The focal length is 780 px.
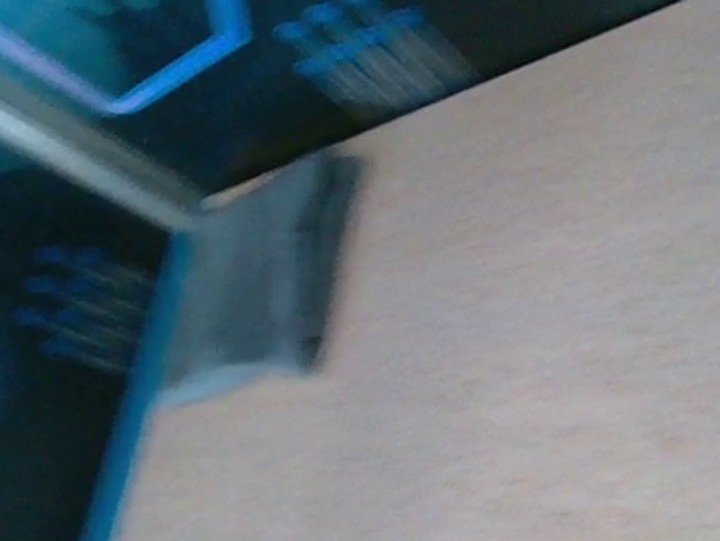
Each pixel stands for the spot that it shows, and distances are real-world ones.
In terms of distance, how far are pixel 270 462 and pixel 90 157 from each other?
0.433 metres

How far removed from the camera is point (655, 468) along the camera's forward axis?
40.6 cm

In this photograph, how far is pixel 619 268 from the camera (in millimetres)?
480

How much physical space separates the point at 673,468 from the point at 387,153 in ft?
1.317

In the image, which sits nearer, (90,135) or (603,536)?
(603,536)

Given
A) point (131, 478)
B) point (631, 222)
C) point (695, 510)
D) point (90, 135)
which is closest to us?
point (695, 510)

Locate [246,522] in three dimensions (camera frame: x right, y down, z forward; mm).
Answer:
(-93, 208, 626)

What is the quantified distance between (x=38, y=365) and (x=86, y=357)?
0.054m

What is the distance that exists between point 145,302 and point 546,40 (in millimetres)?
549

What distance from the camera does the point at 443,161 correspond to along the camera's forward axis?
25.57 inches

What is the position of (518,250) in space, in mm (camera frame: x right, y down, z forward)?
(111, -13, 547)

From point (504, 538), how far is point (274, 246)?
0.354 metres

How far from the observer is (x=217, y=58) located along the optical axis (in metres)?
0.717

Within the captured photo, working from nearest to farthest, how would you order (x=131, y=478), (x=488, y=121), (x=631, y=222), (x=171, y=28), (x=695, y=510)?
(x=695, y=510)
(x=631, y=222)
(x=488, y=121)
(x=171, y=28)
(x=131, y=478)

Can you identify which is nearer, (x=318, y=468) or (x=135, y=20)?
(x=318, y=468)

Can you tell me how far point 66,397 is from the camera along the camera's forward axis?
0.836 m

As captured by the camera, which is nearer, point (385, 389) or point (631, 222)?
point (631, 222)

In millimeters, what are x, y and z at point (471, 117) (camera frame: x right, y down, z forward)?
(91, -124, 649)

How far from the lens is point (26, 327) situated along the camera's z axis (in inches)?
32.40

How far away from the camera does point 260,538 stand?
605 mm

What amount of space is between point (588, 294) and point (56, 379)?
593mm

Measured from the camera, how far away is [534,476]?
456 millimetres

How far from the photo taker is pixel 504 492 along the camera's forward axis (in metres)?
0.465
